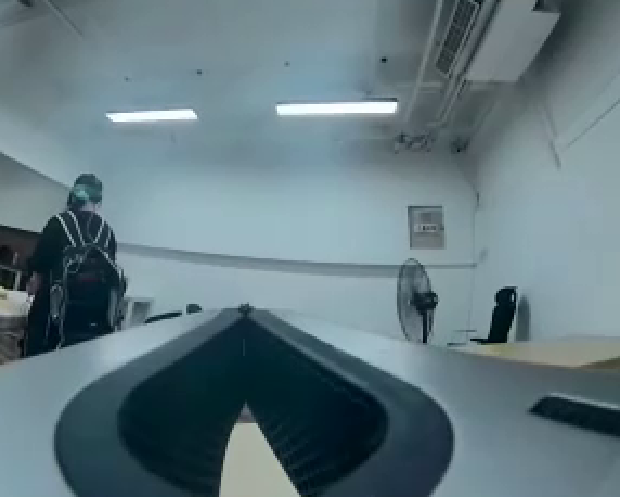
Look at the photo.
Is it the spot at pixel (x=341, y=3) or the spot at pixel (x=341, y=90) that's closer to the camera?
spot at pixel (x=341, y=3)
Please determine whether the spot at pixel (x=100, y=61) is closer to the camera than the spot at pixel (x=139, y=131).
yes
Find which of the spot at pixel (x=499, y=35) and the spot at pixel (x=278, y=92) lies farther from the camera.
spot at pixel (x=278, y=92)
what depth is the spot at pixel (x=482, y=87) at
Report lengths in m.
3.37
